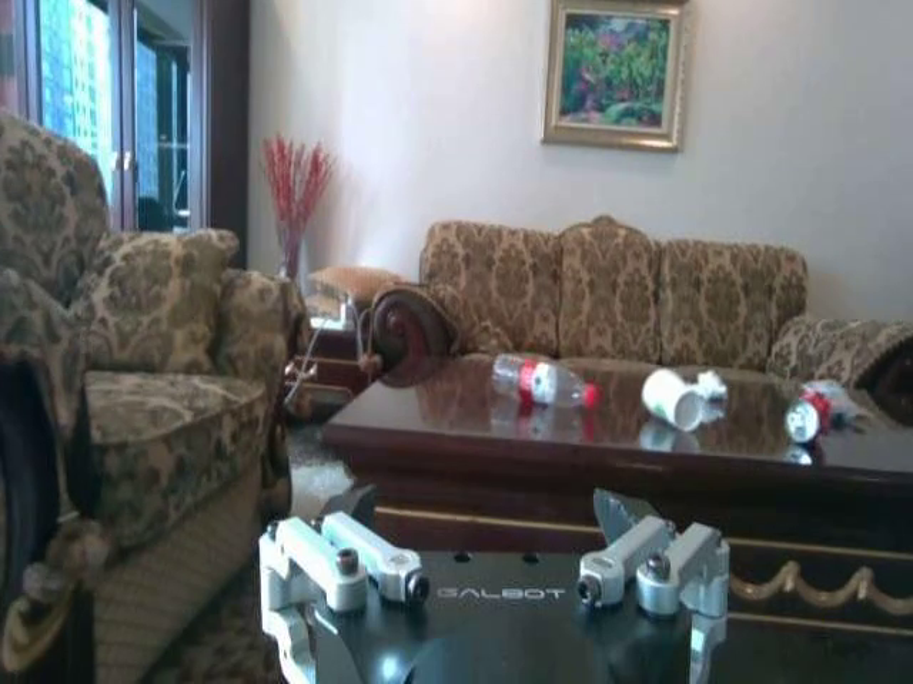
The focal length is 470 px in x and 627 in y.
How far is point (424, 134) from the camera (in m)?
2.93
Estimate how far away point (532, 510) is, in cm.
75.4
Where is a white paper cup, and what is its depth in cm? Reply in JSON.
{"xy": [674, 399], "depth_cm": 84.3}
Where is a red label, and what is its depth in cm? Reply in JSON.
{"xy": [524, 369], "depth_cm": 97.1}
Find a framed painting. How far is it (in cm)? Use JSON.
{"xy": [616, 53], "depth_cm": 282.4}
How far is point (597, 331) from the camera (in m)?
2.56
